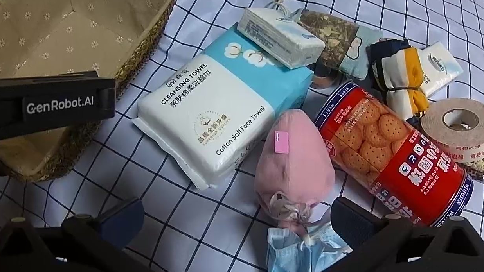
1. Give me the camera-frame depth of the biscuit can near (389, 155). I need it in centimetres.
21.0
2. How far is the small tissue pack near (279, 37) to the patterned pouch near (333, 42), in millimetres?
67
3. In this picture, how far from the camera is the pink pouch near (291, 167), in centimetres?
21.1
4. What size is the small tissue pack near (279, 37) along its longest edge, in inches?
3.3
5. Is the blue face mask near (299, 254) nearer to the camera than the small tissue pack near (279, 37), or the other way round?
blue face mask
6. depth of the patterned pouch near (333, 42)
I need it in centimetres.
28.1
